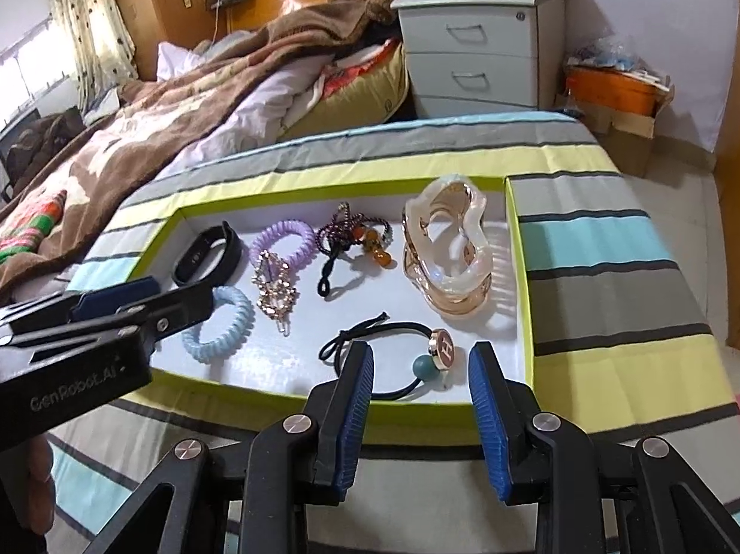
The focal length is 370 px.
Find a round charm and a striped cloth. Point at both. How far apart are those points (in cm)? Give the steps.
Round charm: at (438, 346), depth ≈ 17.0 cm
Striped cloth: at (422, 551), depth ≈ 11.7 cm
Difference across the image ≈ 8.0 cm
Depth difference = 17.0 − 11.7 = 5.3 cm
Straight-line distance = √(difference across the image² + depth difference²) = √(8.0² + 5.3²) = 9.6 cm
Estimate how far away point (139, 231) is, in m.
0.325
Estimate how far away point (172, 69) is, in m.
1.424
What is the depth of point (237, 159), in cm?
39.2
